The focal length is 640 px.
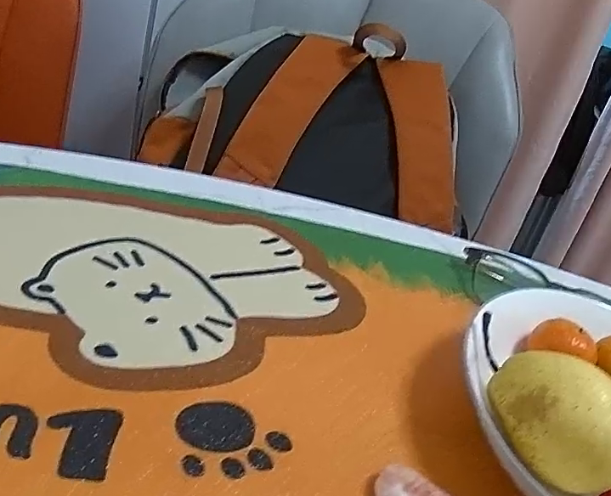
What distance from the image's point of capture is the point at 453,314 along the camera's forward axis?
40.6 cm

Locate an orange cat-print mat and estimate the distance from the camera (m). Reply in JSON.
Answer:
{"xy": [10, 397], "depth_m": 0.265}

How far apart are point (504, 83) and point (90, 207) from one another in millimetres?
544

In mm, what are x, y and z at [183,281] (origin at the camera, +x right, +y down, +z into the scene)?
(-72, 18, 367)

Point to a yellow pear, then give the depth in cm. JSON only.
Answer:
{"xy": [562, 420], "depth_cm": 26.0}

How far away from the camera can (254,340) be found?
13.35 inches

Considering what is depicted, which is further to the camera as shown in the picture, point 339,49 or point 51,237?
point 339,49

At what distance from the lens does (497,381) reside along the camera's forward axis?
292 mm

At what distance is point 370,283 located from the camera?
1.354 feet

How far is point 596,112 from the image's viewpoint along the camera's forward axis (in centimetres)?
159.9

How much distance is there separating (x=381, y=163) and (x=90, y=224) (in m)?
0.372

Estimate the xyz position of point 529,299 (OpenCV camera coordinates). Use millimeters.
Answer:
(137, 29, 369)

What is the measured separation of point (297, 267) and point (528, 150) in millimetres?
1337

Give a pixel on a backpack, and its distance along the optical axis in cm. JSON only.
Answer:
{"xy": [333, 125], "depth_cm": 69.5}

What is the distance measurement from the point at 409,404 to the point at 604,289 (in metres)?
0.275

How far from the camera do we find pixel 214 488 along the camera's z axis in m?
0.252

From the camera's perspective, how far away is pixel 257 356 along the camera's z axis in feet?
1.079

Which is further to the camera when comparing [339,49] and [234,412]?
[339,49]

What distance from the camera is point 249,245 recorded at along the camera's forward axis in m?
0.416

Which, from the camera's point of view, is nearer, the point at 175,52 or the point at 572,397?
the point at 572,397
